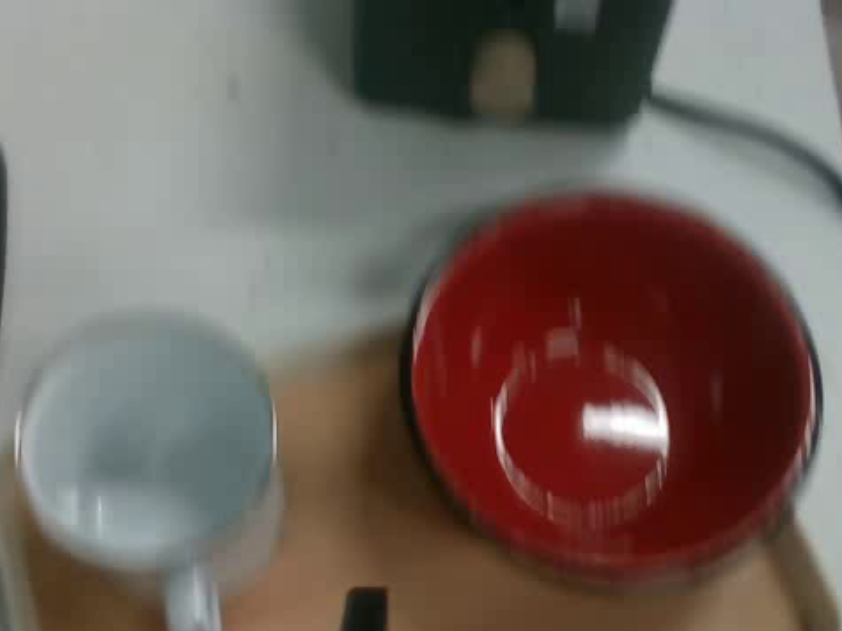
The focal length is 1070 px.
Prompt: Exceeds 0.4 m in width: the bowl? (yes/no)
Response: No

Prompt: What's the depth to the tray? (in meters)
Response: 0.425 m

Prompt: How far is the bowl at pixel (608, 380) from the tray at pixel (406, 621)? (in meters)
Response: 0.133 m

